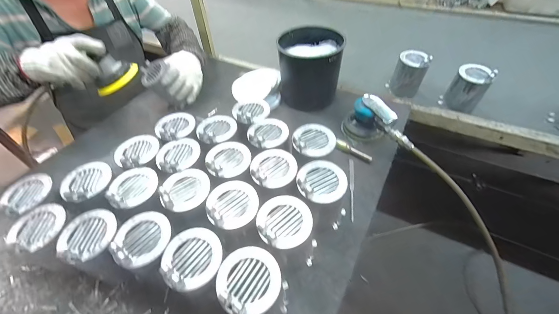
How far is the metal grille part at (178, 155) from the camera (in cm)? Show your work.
Endpoints: (155, 161), (200, 150)
Real span ≈ 9.4 cm
Apparent span = √((200 − 155)² + (161 − 150)²) = 46 px
Focal length ≈ 260 px
Distance from the camera = focal length × real span ÷ apparent span = 260 × 9.4 ÷ 46 = 53.1 cm
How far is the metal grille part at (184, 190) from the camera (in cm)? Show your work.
Endpoints: (158, 190), (210, 190)
Real span ≈ 9.4 cm
Apparent span = 210 − 158 = 52 px
Distance from the camera = focal length × real span ÷ apparent span = 260 × 9.4 ÷ 52 = 47.0 cm
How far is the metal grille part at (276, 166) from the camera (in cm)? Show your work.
Endpoints: (249, 169), (297, 169)
Real span ≈ 9.1 cm
Apparent span = 297 − 249 = 48 px
Distance from the camera = focal length × real span ÷ apparent span = 260 × 9.1 ÷ 48 = 49.3 cm
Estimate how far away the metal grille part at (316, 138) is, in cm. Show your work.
Endpoints: (291, 140), (336, 140)
Real span ≈ 9.3 cm
Apparent span = 336 − 291 = 45 px
Distance from the camera = focal length × real span ÷ apparent span = 260 × 9.3 ÷ 45 = 53.7 cm
